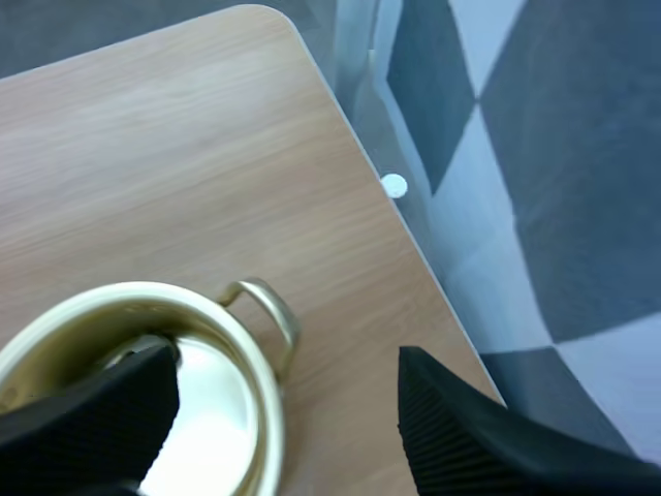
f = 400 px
Along the camera's viewing axis, the point at (377, 430) is 267 mm out.
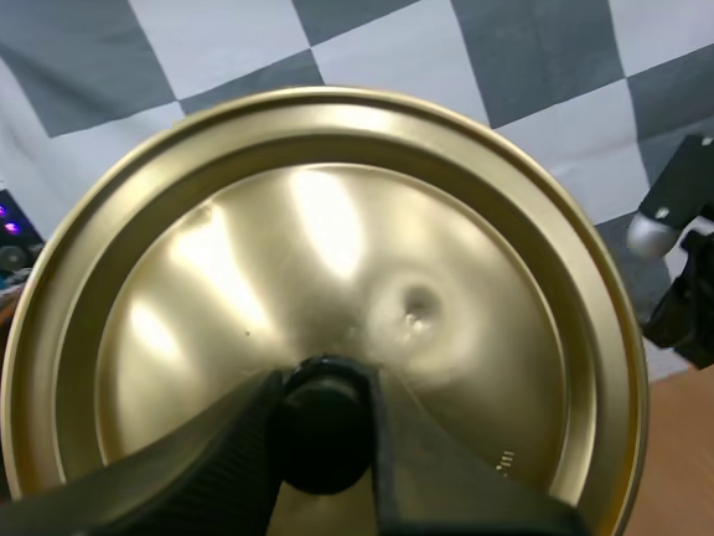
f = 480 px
Along the camera's viewing axis, the point at (705, 340) is 311 mm out.
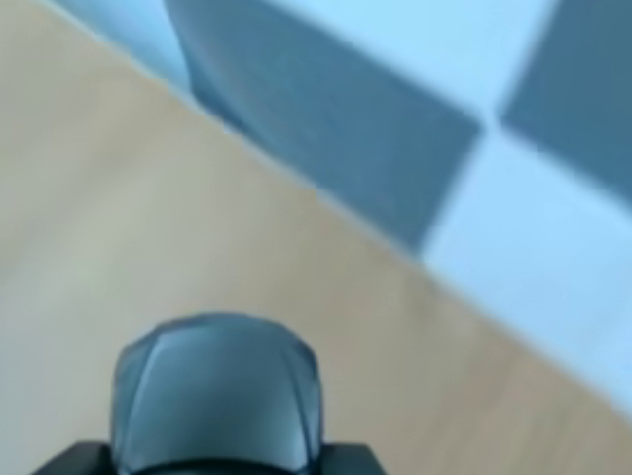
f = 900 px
Along the camera's viewing axis, the car at (217, 390) is 108 mm out.
